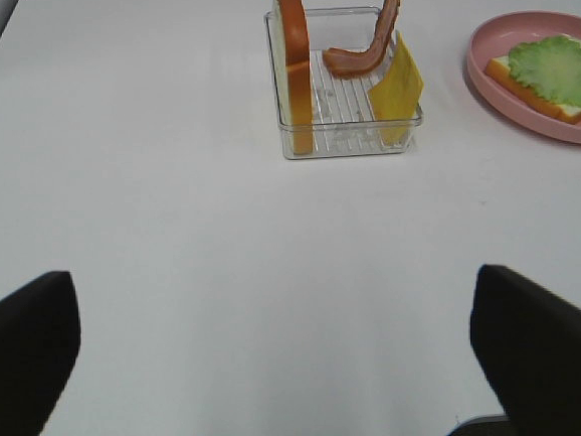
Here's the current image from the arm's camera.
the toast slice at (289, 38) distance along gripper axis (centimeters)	32.2
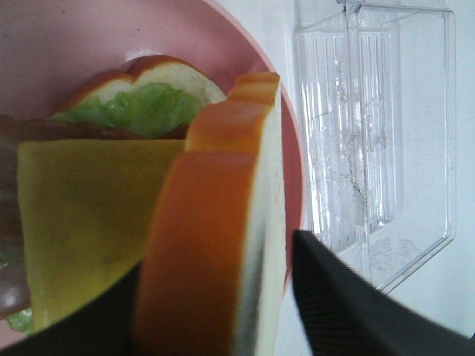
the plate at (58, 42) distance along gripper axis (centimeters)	5.5
